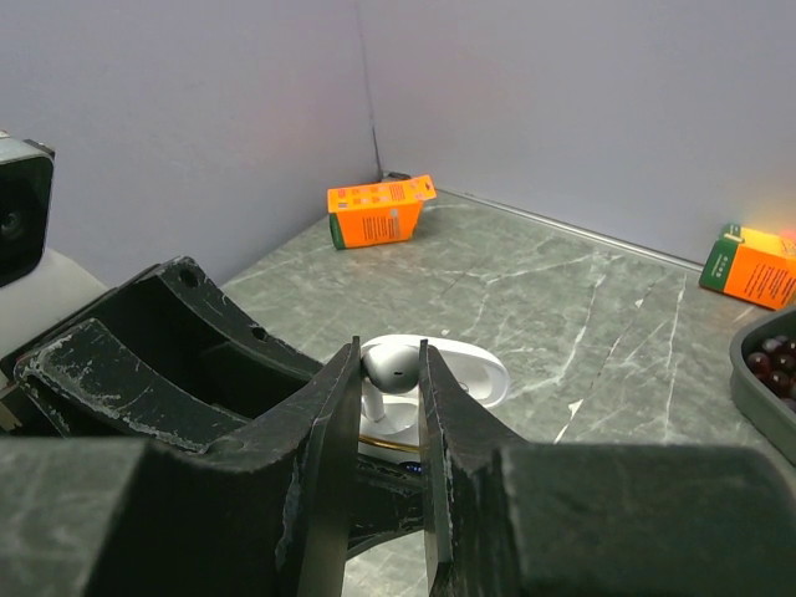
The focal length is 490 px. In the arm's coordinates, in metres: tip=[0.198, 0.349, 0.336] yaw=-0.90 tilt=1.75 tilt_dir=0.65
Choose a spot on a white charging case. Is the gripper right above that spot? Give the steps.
White charging case: pixel (391, 438)
Spot straight below the gripper: (389, 356)
Gap right in the image ~ -0.003 m
Gap up in the image ~ -0.012 m
Image right, in the arm's axes = (cos(yaw), sin(yaw)) = (cos(-0.90), sin(-0.90)) = (0.622, -0.783)
Image up, in the arm's axes = (-sin(yaw), cos(yaw)) = (0.783, 0.622)
Move = gap right * image right + gap up * image up = -0.003 * (0.622, -0.783) + (-0.012) * (0.783, 0.622) = (-0.011, -0.005) m
New position = tip + move = (0.198, 0.349) + (-0.011, -0.005) = (0.187, 0.344) m
Distance to move = sqrt((-0.011)**2 + (-0.005)**2) = 0.012 m
Lined up (within 0.02 m)? 0.012 < 0.02, so yes
